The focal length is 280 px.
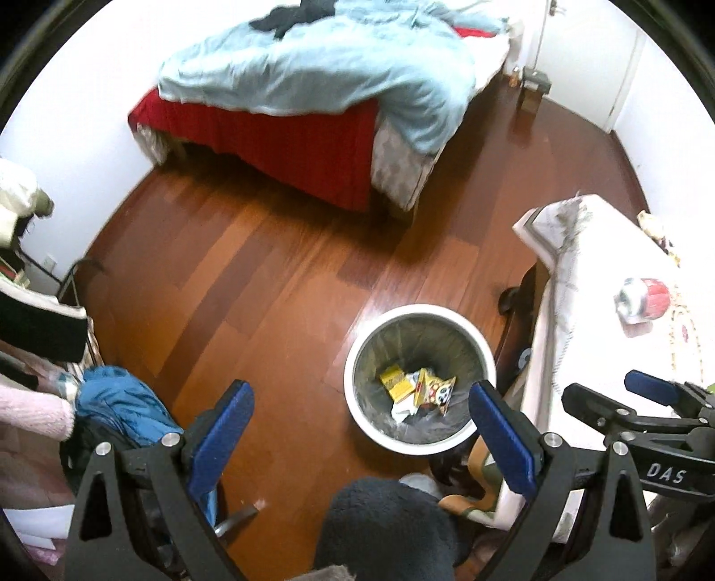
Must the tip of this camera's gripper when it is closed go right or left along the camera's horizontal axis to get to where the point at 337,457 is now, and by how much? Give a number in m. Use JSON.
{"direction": "left", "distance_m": 0.056}

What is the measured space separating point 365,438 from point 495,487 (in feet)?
1.394

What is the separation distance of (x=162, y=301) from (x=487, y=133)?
1.683 meters

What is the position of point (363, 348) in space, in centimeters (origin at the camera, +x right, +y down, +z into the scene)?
(0.5, 7.6, 45.8)

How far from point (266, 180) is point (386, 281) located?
694 mm

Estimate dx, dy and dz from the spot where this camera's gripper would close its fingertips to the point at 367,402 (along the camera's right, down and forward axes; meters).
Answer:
(0.014, 0.148, 0.353)

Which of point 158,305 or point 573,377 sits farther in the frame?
point 158,305

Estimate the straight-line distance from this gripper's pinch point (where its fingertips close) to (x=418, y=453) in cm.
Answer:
32.0

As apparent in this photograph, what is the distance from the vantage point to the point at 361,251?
0.846m

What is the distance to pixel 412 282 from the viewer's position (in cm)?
79.3

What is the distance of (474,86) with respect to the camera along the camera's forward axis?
0.462 metres

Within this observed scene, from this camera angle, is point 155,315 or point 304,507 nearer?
point 304,507

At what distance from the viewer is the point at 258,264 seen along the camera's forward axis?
0.853 m

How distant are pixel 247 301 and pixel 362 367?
0.488 meters

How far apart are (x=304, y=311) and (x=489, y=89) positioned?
209.3 centimetres

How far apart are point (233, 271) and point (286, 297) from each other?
9.09 inches

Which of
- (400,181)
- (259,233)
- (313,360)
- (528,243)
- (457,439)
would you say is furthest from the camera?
(259,233)

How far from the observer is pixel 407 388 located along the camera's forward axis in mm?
609

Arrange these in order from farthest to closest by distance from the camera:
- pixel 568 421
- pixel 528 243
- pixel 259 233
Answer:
pixel 259 233, pixel 528 243, pixel 568 421

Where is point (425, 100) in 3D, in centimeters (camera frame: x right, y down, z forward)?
(12.7, -39.2, 41.2)

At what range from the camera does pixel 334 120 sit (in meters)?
0.554

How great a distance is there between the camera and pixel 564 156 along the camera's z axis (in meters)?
1.069

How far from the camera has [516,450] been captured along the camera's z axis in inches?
2.78

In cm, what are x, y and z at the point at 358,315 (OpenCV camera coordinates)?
(-0.4, 3.3, 76.2)

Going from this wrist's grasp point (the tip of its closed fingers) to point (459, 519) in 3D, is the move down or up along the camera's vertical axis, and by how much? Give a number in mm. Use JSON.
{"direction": "down", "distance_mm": 235}

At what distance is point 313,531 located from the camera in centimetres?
52.3
